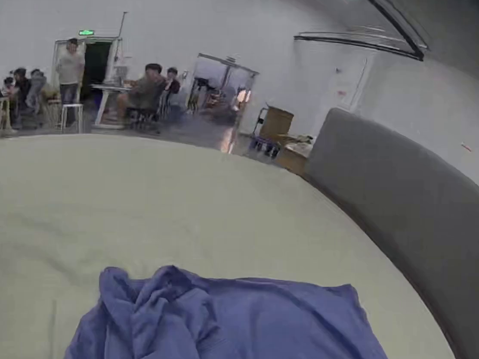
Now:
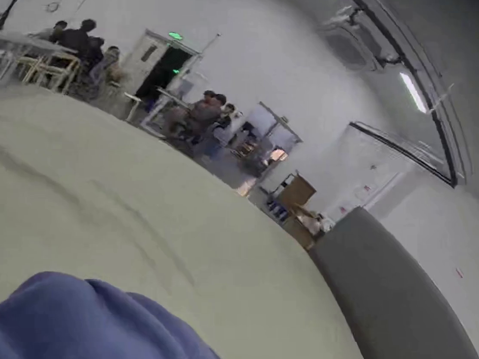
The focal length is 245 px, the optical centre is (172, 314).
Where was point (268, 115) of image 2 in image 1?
[214, 62]
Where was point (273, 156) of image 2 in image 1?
[239, 98]
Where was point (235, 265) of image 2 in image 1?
[207, 228]
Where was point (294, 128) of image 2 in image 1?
[245, 64]
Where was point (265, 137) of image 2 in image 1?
[224, 84]
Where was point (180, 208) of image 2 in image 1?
[126, 193]
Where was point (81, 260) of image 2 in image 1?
[7, 312]
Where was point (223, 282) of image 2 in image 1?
[192, 256]
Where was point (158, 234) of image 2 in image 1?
[97, 237]
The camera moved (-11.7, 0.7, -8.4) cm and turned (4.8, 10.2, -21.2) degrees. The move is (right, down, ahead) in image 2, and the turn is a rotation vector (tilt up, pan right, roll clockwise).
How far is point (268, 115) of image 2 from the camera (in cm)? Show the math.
Same point in image 1: (214, 62)
Lens distortion: too large to triangulate
Depth ≈ 482.9 cm
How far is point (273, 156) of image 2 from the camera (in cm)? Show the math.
Same point in image 1: (239, 98)
Lens distortion: too large to triangulate
Depth ≈ 573.3 cm
